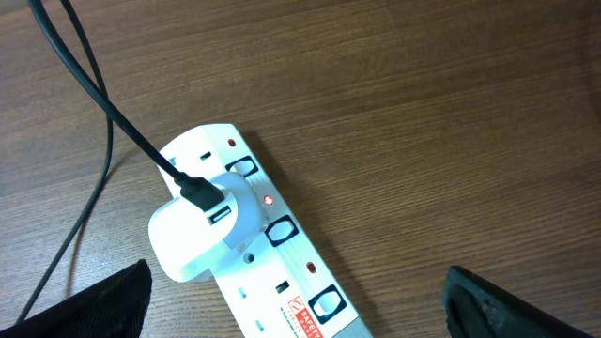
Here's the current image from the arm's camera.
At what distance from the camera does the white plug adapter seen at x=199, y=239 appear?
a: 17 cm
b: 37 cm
a
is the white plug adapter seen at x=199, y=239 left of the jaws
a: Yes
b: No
a
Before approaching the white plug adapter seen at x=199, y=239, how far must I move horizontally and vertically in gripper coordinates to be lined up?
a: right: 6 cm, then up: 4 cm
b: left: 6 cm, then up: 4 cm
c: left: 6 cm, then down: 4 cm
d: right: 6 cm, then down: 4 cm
c
